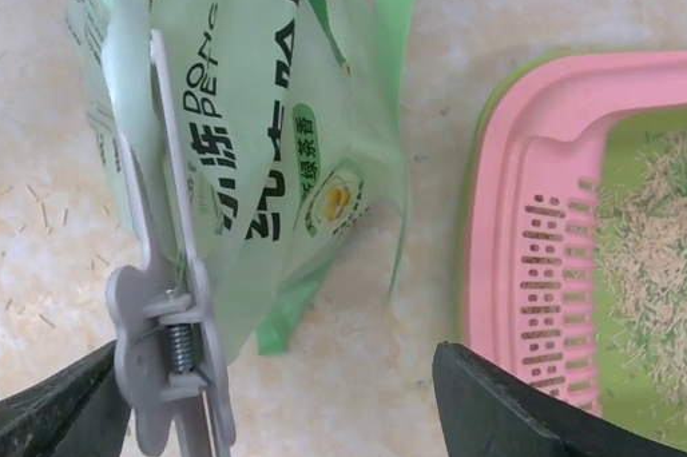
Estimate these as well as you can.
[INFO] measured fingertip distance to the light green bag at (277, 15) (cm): 10.1
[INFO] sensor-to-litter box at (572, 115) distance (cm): 29.4
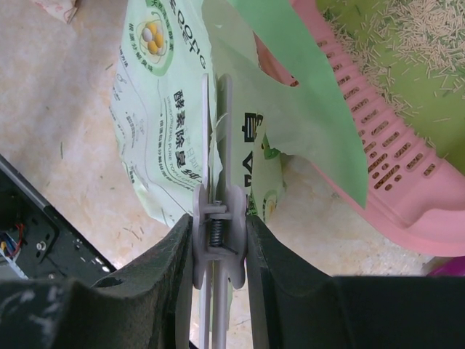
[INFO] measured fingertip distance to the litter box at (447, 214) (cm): 17.2
